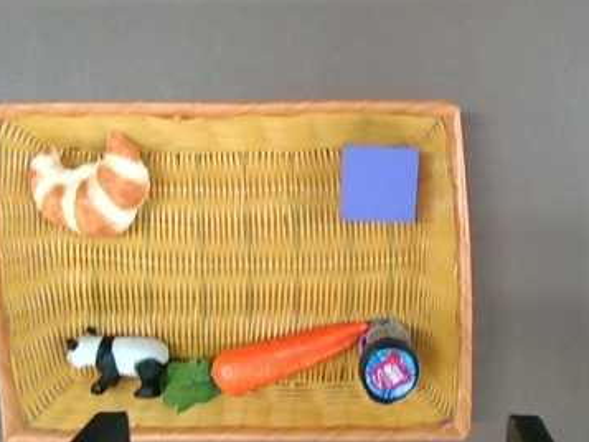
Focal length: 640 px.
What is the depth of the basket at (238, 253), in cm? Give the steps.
Real size ~ 27.7 cm
Opposite edges: (222, 104), (226, 438)
Size in the image = sqrt((226 - 222)**2 + (438 - 104)**2) = 334 px
Distance = focal length * real size / size in the image = 640 * 27.7 / 334 = 53.1 cm
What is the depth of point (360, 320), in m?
0.587
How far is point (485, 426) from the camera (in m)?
0.606
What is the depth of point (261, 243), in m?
0.583
